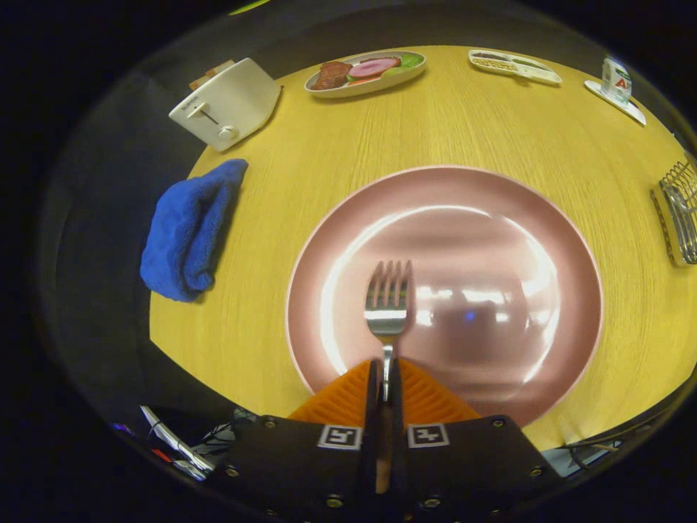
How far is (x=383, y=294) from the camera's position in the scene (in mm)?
137

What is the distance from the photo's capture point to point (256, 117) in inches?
10.37

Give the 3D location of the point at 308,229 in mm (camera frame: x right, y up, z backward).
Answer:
(-35, 30, -195)

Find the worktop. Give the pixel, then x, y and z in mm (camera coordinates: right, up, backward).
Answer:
[460,116], at (108, 177, -177)

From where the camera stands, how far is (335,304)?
0.157m

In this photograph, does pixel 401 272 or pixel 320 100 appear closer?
pixel 401 272

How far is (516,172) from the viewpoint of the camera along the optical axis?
13.9 cm

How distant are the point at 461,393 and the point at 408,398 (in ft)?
0.150

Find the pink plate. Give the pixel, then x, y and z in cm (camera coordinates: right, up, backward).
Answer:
(555, 240), at (13.1, 1.7, -10.6)

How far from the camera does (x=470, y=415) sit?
6.7 cm

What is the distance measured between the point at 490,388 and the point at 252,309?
196mm

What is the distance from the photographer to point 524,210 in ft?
0.390

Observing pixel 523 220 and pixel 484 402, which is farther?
pixel 523 220

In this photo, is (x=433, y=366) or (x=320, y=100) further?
(x=320, y=100)

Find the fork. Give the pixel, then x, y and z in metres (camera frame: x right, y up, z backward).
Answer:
(388, 301), at (0.023, -0.027, -0.134)

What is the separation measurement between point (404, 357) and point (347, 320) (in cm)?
4.6

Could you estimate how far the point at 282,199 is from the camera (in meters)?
0.223

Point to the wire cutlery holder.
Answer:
[693,214]

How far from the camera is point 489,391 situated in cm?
9.9

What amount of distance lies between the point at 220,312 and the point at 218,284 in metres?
0.035

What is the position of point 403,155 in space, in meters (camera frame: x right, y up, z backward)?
(0.045, 0.109, -0.185)
